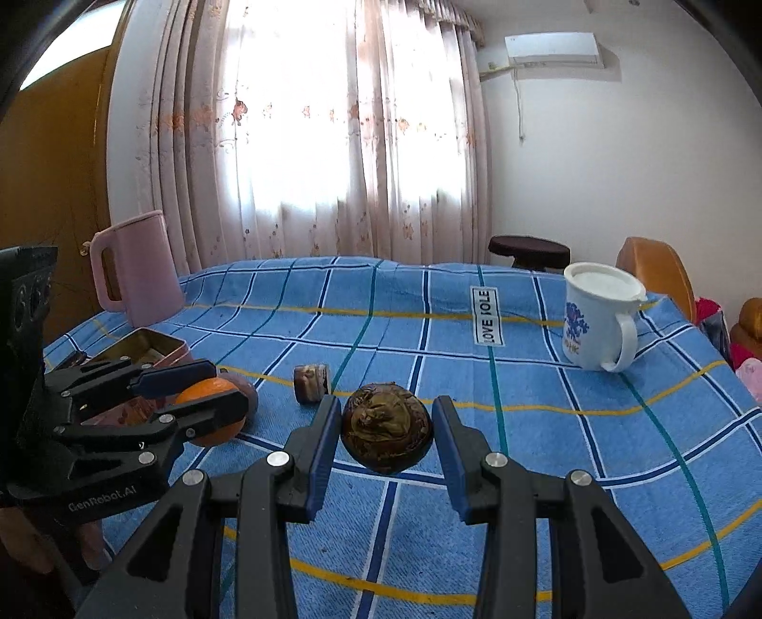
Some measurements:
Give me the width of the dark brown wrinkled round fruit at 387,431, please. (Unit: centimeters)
Roughly 3.9 centimeters
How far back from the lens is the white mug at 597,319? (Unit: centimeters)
Roughly 23.3 centimeters
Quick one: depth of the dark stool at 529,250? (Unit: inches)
Roughly 68.2 inches
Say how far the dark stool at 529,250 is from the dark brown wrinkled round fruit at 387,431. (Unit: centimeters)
Roughly 197.0 centimeters
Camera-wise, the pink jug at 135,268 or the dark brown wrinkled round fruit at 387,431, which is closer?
The dark brown wrinkled round fruit
